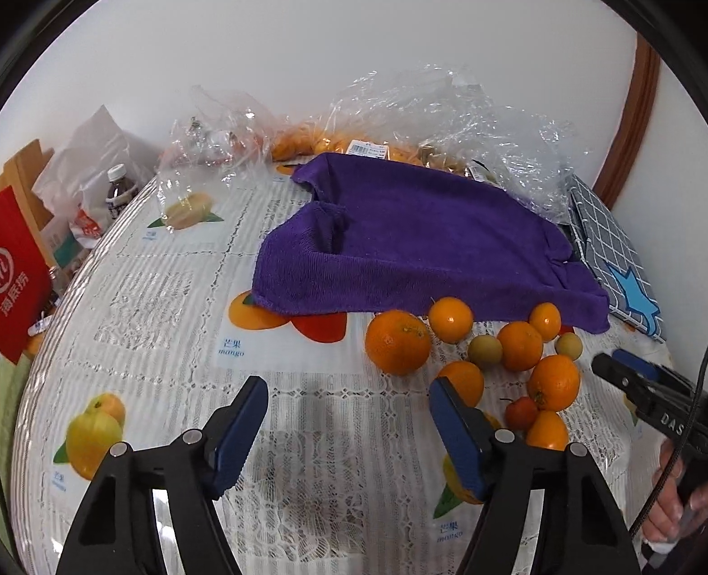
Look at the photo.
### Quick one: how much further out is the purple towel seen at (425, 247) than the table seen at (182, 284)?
Around 70 mm

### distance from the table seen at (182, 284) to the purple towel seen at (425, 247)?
Around 221 mm

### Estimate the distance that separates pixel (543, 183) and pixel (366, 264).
Around 373 mm

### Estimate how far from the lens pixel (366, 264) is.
Around 183 mm

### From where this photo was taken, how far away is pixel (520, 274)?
Around 264 mm

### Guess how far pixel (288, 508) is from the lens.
Around 103 mm

